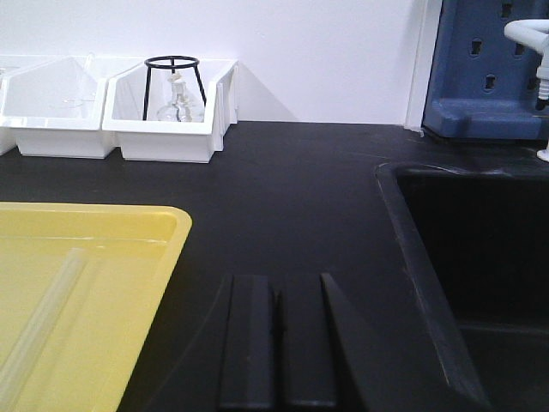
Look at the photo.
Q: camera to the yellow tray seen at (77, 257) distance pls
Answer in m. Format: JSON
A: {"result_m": 0.418}
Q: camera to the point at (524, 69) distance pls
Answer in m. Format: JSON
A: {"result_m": 0.711}
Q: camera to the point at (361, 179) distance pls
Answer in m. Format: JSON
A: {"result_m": 0.583}
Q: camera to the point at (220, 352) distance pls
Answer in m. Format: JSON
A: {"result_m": 0.083}
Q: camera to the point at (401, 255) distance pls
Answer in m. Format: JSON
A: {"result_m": 0.428}
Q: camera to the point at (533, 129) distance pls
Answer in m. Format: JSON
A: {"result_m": 0.669}
